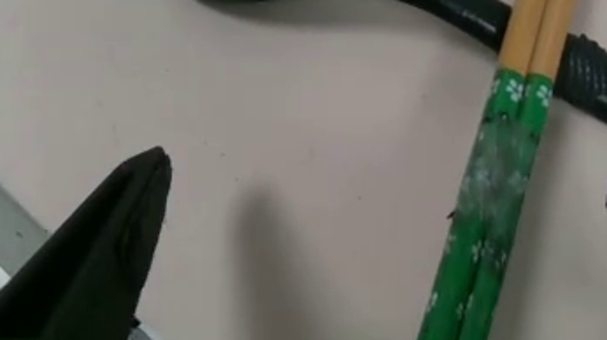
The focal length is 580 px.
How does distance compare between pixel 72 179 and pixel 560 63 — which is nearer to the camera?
pixel 560 63

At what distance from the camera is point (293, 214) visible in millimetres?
145

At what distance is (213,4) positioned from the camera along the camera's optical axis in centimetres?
16.2

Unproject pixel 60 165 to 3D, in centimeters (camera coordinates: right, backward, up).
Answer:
(-6.6, -16.1, 0.1)

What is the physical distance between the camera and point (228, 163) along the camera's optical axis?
0.497 ft

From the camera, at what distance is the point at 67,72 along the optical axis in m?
0.17

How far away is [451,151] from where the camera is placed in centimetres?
14.1

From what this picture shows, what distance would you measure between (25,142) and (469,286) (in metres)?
0.13

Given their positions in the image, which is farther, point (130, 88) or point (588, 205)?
point (130, 88)

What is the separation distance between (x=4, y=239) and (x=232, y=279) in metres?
0.47

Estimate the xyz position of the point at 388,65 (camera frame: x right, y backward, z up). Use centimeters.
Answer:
(2.2, -14.8, 2.7)

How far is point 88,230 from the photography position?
0.321 ft

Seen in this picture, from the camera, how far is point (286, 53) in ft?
0.51

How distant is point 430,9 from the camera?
0.13 metres

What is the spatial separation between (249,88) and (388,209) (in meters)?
0.05

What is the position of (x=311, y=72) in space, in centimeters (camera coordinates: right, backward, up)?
(0.2, -15.2, 2.6)

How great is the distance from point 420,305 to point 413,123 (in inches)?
1.79

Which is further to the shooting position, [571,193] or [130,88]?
[130,88]

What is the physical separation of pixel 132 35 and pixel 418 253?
0.10m

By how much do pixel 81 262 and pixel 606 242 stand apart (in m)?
0.11

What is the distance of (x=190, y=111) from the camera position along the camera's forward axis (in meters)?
0.16
